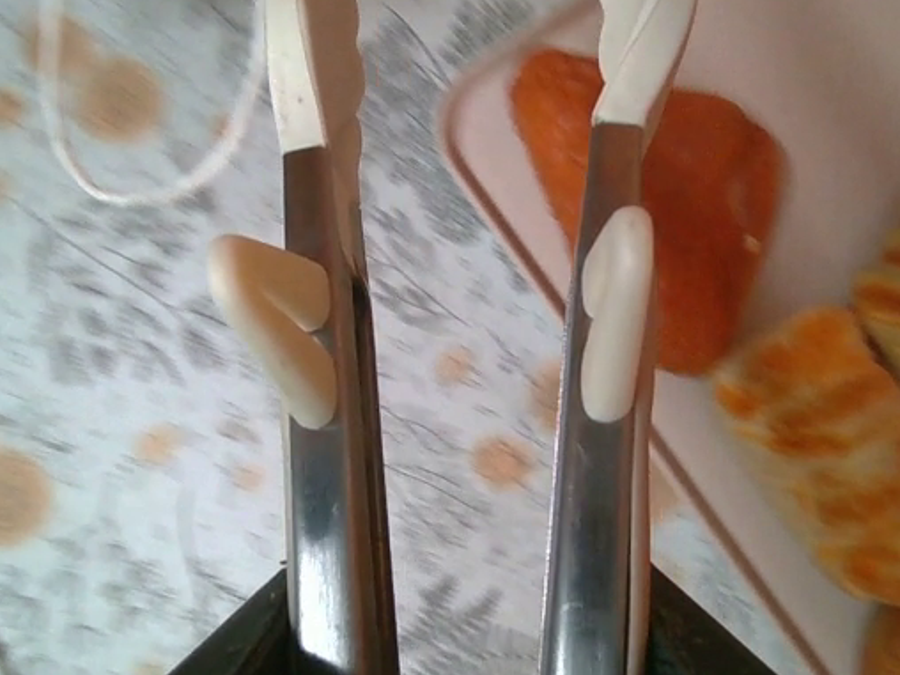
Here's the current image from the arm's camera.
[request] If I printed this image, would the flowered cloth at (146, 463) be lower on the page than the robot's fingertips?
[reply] No
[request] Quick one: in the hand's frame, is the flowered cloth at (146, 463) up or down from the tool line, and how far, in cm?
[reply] Down: 9.7 cm
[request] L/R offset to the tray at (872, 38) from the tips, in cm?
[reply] Right: 18.4 cm
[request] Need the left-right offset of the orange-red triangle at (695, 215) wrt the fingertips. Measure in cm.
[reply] Right: 8.9 cm
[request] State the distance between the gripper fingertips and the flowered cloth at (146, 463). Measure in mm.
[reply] 234 mm
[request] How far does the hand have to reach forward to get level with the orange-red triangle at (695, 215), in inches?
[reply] 7.1 in
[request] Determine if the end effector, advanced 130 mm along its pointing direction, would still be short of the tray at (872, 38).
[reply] Yes
